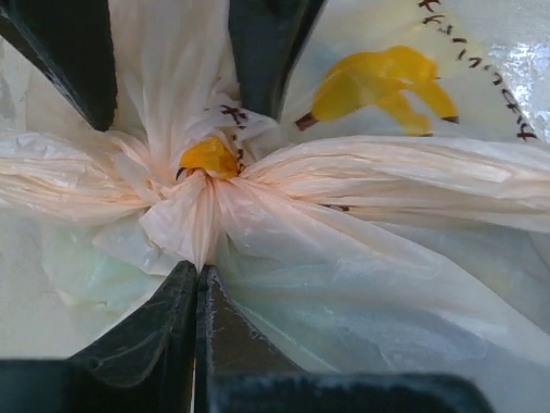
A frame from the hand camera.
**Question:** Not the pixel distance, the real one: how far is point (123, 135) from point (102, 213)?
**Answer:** 0.028 m

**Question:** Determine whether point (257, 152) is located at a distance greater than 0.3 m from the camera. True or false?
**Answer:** false

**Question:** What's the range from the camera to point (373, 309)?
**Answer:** 0.145 m

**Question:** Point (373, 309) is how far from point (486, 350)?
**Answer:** 0.034 m

